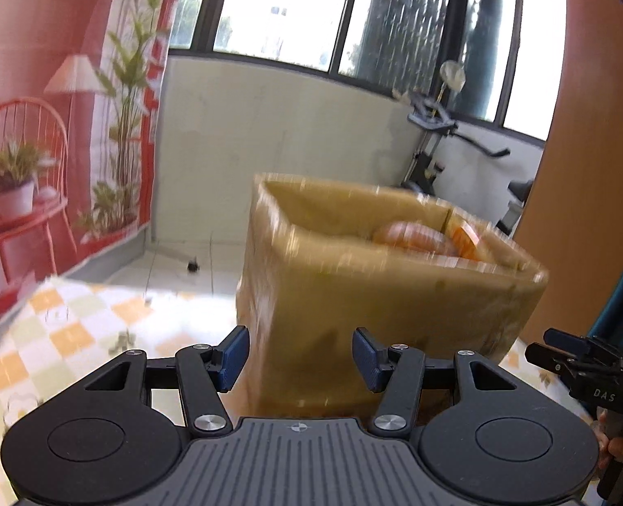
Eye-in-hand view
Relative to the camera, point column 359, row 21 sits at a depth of 140.5 cm.
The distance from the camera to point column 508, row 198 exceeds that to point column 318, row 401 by 89.6 cm.
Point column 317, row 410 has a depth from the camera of 23.2 cm.
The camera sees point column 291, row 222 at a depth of 36.0 cm.
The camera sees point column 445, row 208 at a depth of 41.0 cm.
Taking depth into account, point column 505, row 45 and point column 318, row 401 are 197.9 cm apart.
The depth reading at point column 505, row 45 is 118.3 cm.
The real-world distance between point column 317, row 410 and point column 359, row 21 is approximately 192.5 cm.
